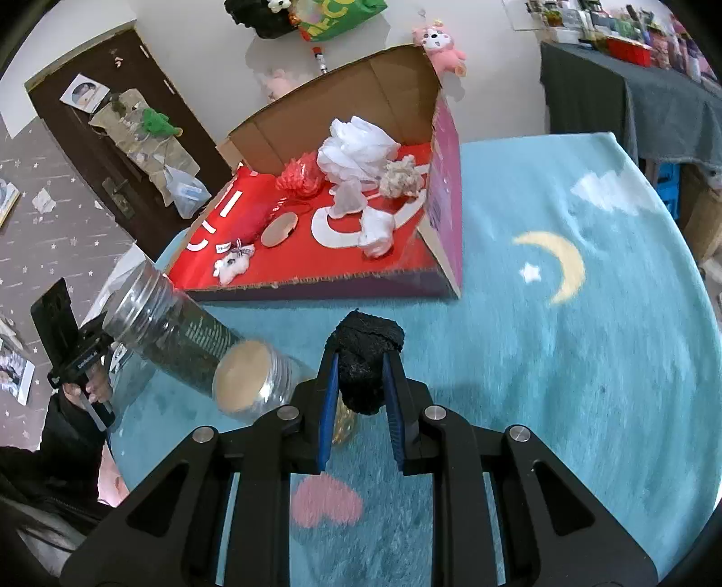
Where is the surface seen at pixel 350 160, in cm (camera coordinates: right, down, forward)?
(-0.9, -14.5, 29.5)

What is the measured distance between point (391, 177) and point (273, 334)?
0.182 meters

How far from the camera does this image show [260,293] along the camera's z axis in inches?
9.24

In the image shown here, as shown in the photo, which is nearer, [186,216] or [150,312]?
[150,312]

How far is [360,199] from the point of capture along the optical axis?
0.271 meters

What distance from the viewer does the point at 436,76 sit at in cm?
24.2

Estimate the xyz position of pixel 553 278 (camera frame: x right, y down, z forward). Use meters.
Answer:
(0.127, -0.006, 0.150)

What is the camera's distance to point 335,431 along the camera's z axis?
0.466ft

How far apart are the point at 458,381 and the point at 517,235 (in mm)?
120

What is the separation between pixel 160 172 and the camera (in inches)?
43.60

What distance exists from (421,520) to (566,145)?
1.204 ft

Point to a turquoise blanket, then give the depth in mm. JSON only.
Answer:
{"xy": [564, 361], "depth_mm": 118}

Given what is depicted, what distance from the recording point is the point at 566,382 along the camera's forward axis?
11.1 cm

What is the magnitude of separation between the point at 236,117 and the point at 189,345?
163.2 cm

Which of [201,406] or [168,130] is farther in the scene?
[168,130]

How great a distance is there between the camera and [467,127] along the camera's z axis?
1.036 m

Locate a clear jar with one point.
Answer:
[198, 342]

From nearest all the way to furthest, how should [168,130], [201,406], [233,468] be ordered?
[233,468] < [201,406] < [168,130]

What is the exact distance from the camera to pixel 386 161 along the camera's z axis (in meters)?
0.299
